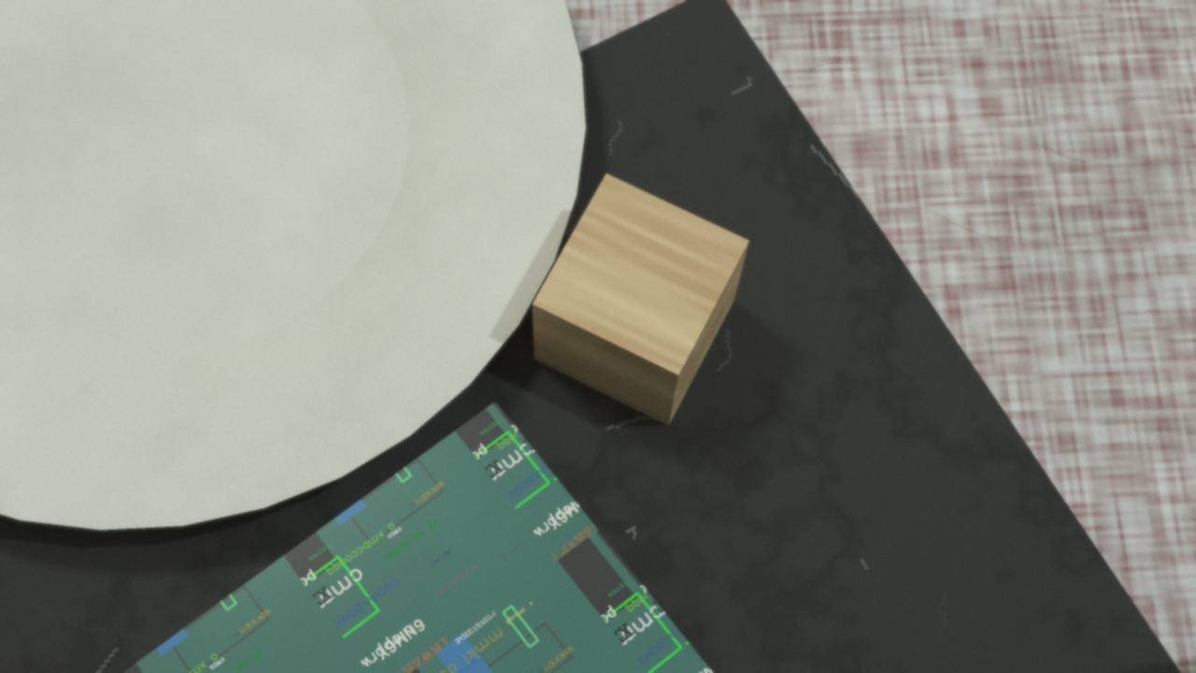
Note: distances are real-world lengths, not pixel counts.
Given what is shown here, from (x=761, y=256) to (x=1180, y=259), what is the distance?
12.3 centimetres

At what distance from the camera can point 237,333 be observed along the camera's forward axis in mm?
473

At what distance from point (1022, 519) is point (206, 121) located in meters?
0.260

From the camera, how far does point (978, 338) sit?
1.580 feet

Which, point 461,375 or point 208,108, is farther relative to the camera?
point 208,108

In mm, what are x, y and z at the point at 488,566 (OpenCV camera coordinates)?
(-28, 59, 434)

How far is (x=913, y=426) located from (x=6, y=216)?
0.265 meters

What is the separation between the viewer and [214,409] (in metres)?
0.458

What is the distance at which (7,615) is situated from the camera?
1.468ft

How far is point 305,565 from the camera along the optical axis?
1.420ft

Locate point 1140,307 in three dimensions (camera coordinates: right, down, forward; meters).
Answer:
(0.156, -0.008, 0.486)

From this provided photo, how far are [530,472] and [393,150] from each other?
4.40 inches

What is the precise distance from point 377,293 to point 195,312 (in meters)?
0.051

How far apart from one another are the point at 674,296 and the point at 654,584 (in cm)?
7.9

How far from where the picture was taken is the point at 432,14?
0.504 meters

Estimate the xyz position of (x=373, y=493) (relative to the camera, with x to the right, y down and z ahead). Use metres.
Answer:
(-0.059, 0.041, 0.440)

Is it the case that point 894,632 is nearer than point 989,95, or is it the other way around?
point 894,632

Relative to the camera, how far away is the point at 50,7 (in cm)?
50.8

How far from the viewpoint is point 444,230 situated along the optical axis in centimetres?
47.9

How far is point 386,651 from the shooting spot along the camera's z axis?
42.5cm
